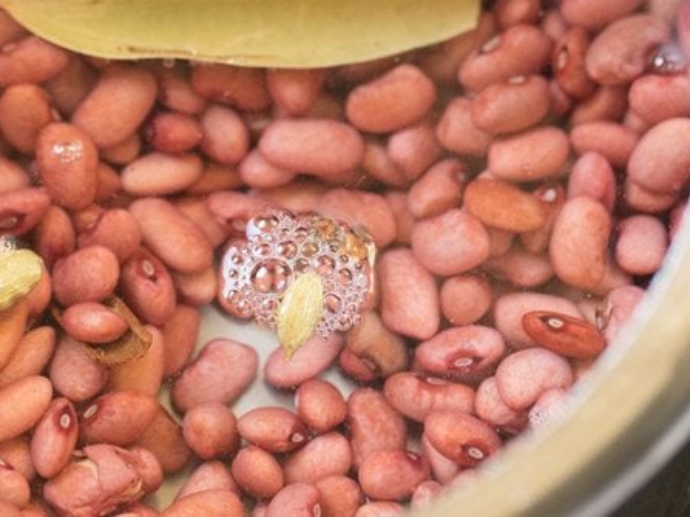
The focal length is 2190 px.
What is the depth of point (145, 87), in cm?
33.5
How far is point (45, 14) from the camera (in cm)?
33.6
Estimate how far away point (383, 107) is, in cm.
33.2
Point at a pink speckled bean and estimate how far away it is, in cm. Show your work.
Pixel: (312, 145)
Edges: (260, 141), (363, 150)
Size in pixels = √((363 - 260)² + (150 - 141)²) = 103 px
Actual size ≈ 1.6 cm
Distance = focal length · actual size / size in pixels = 2190 · 1.6 / 103 = 34.0 cm
